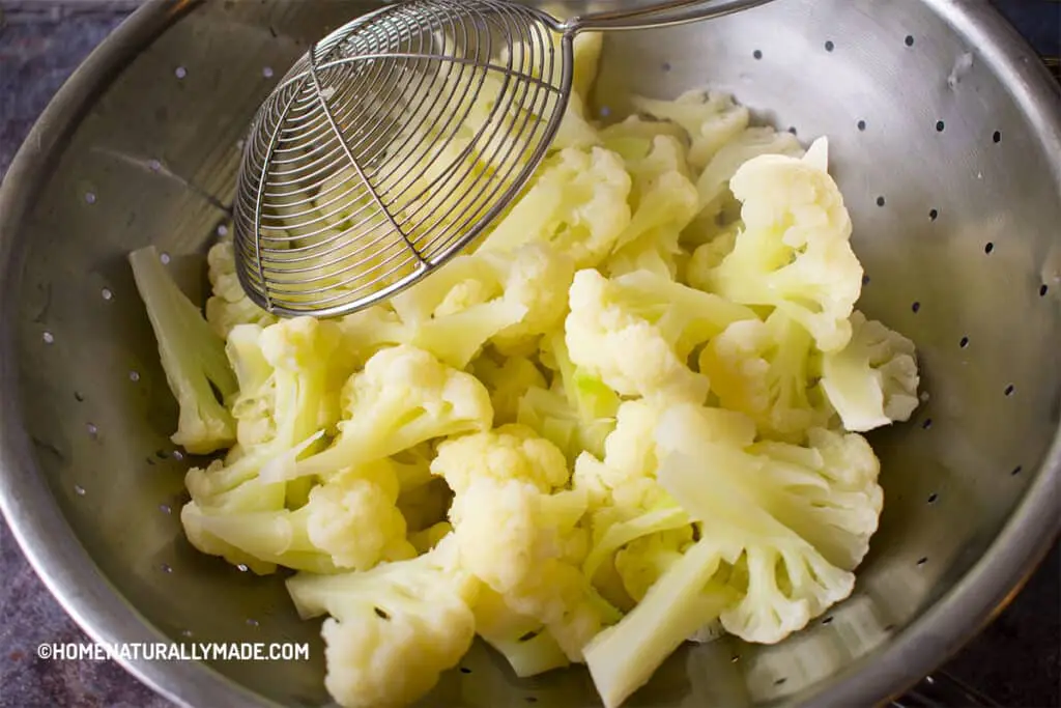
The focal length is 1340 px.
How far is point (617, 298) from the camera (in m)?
0.344
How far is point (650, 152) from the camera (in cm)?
40.2
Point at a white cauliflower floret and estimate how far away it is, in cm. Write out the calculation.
Pixel: (312, 527)
Edges: (189, 537), (403, 518)
Apparent size = sqrt((403 - 189)^2 + (537 - 518)^2) = 215 px
Physical size ≈ 5.4 cm
Depth = focal length * physical size / apparent size = 1340 * 5.4 / 215 = 33.7 cm
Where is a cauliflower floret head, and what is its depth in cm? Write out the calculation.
Pixel: (792, 249)
Edges: (762, 158), (826, 350)
Apparent size = sqrt((826 - 762)^2 + (350 - 158)^2) = 202 px
Physical size ≈ 5.3 cm
Depth = focal length * physical size / apparent size = 1340 * 5.3 / 202 = 35.2 cm
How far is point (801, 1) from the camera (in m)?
0.387
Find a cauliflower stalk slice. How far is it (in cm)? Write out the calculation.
Pixel: (188, 357)
Edges: (147, 247), (220, 448)
Apparent size = sqrt((220 - 147)^2 + (448 - 247)^2) = 214 px
Physical size ≈ 5.8 cm
Depth = focal length * physical size / apparent size = 1340 * 5.8 / 214 = 36.3 cm
